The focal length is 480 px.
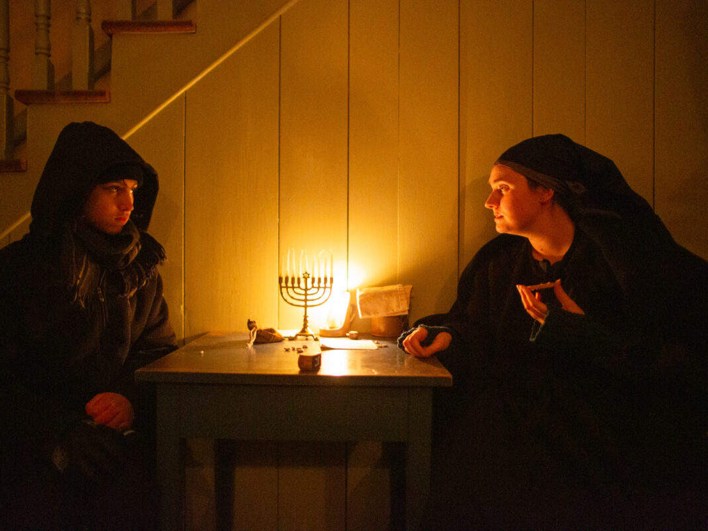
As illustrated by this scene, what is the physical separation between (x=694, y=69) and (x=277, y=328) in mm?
1971

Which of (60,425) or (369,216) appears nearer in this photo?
(60,425)

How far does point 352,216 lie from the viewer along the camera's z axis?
1.97 m

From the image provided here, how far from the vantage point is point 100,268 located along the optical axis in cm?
152

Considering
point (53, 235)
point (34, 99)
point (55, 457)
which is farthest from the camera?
point (34, 99)

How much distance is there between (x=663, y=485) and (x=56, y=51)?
118 inches

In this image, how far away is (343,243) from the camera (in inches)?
77.5

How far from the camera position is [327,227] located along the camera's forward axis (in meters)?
1.97

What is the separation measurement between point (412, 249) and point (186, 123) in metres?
1.06

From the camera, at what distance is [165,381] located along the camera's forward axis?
4.24 ft

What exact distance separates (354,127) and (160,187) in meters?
0.83

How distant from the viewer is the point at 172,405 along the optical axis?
131cm

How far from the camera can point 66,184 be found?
1.39 m

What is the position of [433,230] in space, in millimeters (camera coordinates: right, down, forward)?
(325, -143, 1966)

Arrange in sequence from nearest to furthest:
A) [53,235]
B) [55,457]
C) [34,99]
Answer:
[55,457]
[53,235]
[34,99]

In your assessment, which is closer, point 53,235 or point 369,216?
point 53,235

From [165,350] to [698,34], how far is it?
94.2 inches

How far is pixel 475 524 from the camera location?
4.00 ft

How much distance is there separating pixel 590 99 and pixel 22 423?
87.7 inches

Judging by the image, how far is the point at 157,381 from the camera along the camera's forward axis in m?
1.29

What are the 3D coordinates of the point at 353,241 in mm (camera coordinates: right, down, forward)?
(-3, -97, 1967)

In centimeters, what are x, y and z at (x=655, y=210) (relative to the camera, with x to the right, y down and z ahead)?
(120, -22, 193)
